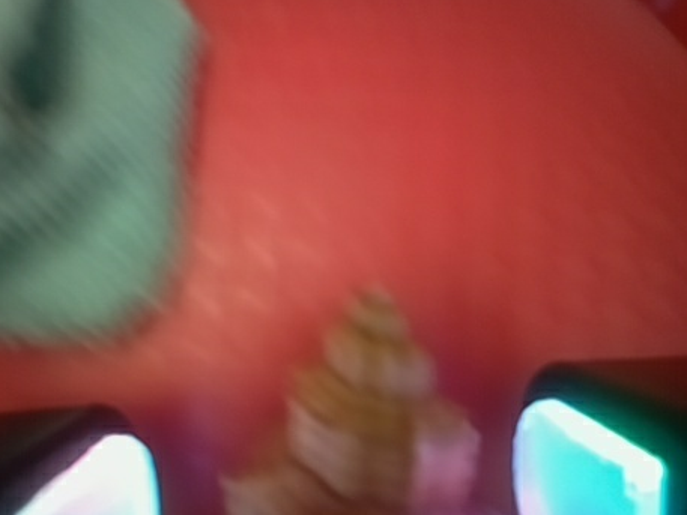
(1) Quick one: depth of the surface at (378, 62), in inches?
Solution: Maybe 3.7 inches.
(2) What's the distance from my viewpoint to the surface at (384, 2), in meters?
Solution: Somewhere near 0.097 meters.
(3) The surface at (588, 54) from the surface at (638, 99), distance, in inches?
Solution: I get 0.5 inches.
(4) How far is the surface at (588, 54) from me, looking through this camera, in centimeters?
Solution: It's about 9.9 centimeters away.
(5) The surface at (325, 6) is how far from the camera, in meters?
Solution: Its depth is about 0.096 meters.
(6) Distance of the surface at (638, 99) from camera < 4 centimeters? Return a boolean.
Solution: False
